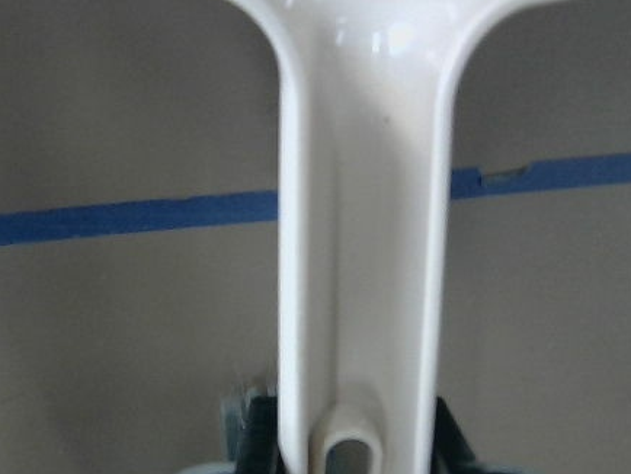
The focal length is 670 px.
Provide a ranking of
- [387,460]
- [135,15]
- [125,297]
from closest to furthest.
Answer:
[387,460], [135,15], [125,297]

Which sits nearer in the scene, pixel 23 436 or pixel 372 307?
pixel 372 307

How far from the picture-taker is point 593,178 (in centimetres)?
21.5

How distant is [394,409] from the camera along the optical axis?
0.148m

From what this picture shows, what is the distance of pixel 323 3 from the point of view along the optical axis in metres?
0.150

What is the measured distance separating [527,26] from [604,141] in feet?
0.144

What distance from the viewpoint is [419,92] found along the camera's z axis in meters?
0.149

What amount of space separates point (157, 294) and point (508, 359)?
0.389 ft

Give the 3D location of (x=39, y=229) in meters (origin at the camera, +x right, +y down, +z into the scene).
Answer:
(-0.081, -0.002, 0.195)

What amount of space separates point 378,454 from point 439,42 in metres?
0.090

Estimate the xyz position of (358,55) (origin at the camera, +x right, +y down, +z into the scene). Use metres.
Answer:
(0.009, -0.040, 0.151)

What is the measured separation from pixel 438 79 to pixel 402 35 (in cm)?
1.3

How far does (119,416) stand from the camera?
0.702ft

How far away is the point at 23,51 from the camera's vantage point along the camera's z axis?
7.15 inches

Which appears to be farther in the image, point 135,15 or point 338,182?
point 135,15

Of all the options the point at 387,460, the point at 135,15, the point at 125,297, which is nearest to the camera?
the point at 387,460

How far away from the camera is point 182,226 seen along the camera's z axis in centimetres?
20.1

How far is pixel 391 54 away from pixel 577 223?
10.2cm

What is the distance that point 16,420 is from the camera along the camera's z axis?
210 mm

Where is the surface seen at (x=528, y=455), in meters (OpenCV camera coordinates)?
(0.076, 0.079, 0.239)

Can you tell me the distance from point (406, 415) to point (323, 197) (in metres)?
0.051

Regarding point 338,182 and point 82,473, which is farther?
point 82,473

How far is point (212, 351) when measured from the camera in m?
0.212
